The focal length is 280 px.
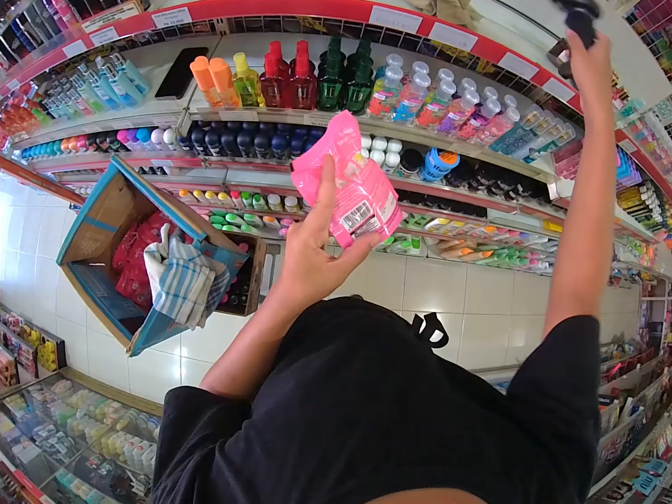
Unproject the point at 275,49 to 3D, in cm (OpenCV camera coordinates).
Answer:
(-9.9, -32.8, 35.6)

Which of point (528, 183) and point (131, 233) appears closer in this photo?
point (131, 233)

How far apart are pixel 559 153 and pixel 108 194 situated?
3.636 ft

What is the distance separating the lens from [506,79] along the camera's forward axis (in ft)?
1.877

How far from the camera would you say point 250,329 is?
1.064 ft

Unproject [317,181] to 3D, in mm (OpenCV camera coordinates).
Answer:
(-17, -65, 250)

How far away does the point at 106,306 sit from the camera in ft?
1.306

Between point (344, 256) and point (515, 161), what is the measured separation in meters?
0.520

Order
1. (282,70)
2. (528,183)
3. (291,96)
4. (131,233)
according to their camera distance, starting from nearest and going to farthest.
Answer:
1. (282,70)
2. (291,96)
3. (131,233)
4. (528,183)

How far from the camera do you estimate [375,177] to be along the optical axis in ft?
0.911

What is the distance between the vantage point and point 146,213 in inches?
23.01

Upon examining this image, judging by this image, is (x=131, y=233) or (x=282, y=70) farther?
(x=131, y=233)

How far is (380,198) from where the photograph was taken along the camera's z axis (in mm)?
276

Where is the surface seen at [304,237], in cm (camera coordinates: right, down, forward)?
(-2.8, -1.3, 25.3)

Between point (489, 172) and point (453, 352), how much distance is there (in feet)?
4.182

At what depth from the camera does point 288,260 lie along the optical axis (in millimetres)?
274

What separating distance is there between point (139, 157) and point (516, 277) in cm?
213.8

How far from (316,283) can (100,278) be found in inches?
21.97

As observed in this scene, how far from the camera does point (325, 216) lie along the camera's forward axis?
25.3 cm

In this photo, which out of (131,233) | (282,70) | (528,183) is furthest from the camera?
(528,183)

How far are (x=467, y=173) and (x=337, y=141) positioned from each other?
0.515 metres

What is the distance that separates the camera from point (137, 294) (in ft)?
1.717
